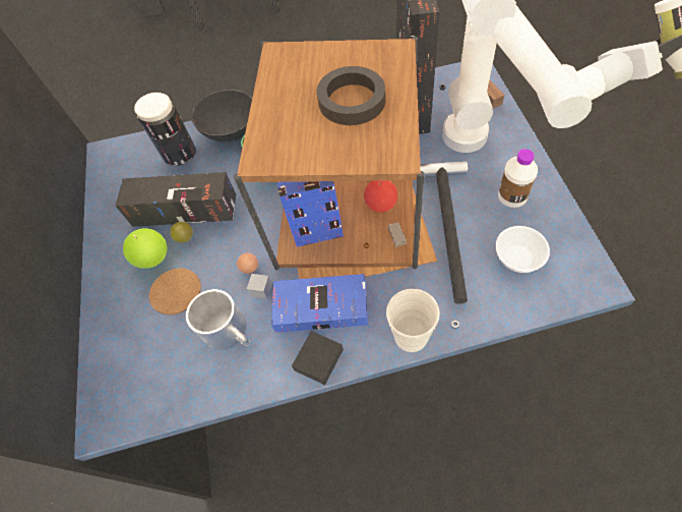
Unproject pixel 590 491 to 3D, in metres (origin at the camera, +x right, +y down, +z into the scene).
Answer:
(0.682, 0.644, 1.289)

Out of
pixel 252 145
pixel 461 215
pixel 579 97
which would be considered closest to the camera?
pixel 252 145

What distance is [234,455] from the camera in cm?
144.4

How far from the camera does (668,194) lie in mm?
1738

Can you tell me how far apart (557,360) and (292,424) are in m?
0.838

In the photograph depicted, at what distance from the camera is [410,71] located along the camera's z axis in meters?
0.806

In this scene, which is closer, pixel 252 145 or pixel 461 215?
pixel 252 145

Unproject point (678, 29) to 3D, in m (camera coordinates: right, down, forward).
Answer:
(0.632, -0.425, 0.868)

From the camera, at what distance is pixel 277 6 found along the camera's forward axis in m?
2.490

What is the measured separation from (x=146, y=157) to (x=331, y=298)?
1.925 ft

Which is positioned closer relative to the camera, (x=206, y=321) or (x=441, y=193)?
(x=206, y=321)

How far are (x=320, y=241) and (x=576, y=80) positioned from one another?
55.6 centimetres

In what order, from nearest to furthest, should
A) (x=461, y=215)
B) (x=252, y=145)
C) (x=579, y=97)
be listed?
(x=252, y=145) < (x=579, y=97) < (x=461, y=215)

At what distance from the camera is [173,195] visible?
985 millimetres

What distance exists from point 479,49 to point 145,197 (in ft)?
2.274

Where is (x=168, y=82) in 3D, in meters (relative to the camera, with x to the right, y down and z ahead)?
(-0.791, -0.795, 2.308)

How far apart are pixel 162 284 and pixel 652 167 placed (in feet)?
5.932

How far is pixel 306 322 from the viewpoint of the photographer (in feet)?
2.824

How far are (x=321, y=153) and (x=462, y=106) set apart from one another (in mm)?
384

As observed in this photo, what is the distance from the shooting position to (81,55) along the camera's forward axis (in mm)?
2466

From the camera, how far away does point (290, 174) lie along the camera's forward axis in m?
0.717

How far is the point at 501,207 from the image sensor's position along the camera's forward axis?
0.984 meters
